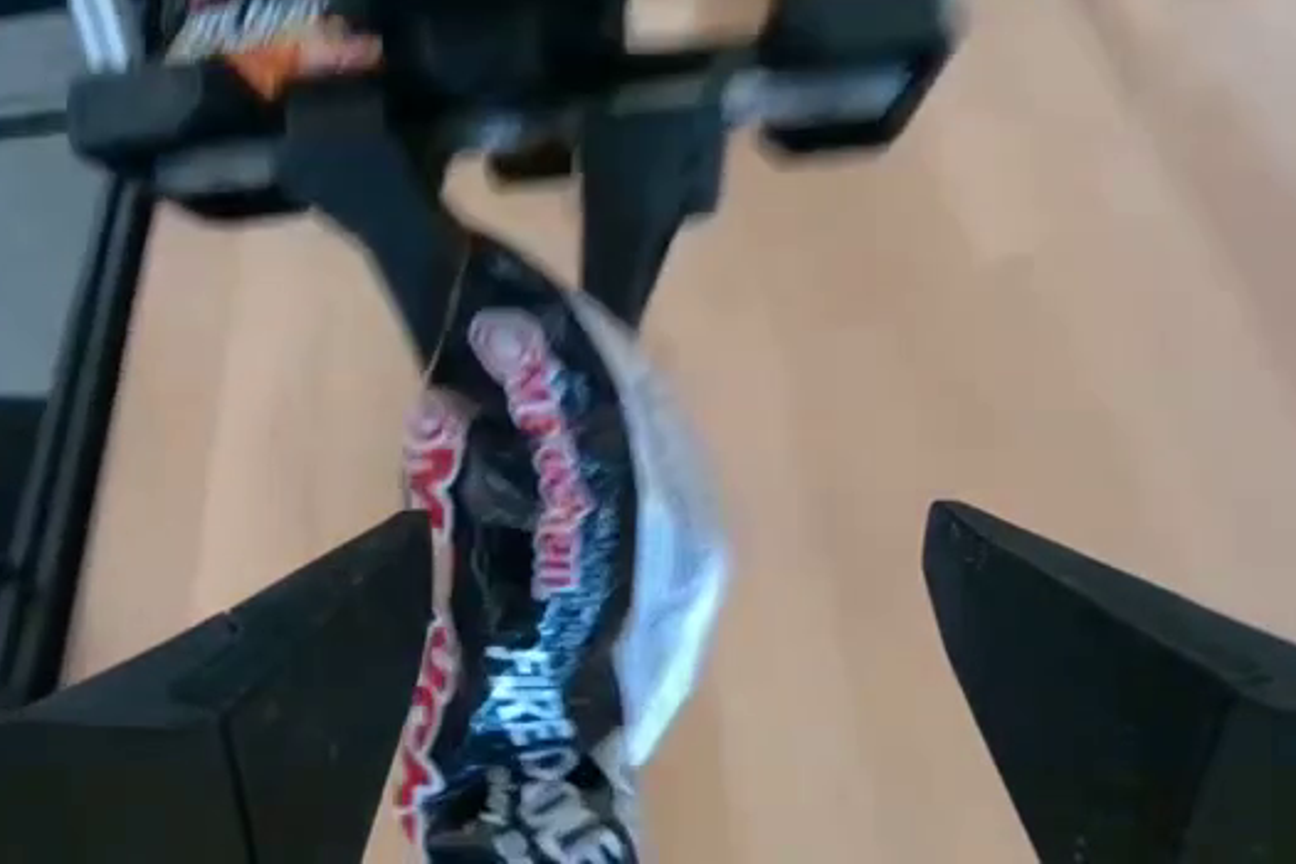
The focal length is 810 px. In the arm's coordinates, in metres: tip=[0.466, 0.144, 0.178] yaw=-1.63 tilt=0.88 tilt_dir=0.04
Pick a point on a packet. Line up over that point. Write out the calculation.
Packet: pixel (554, 596)
Spot straight below the gripper: (678, 603)
Gap right in the picture ≈ -0.019 m
Gap up in the picture ≈ 0.001 m
Picture right, in the arm's axes = (cos(yaw), sin(yaw)) = (cos(-1.63), sin(-1.63)) = (-0.059, -0.998)
Picture up, in the arm's axes = (-sin(yaw), cos(yaw)) = (0.998, -0.059)
Move = gap right × picture right + gap up × picture up = -0.019 × (-0.059, -0.998) + 0.001 × (0.998, -0.059) = (0.002, 0.019) m
Target = tip + move = (0.466, 0.144) + (0.002, 0.019) = (0.468, 0.163) m
Length of the move = √(0.002² + 0.019²) = 0.019 m
Lined up before moving (within 0.02 m)? 0.019 < 0.02, so yes
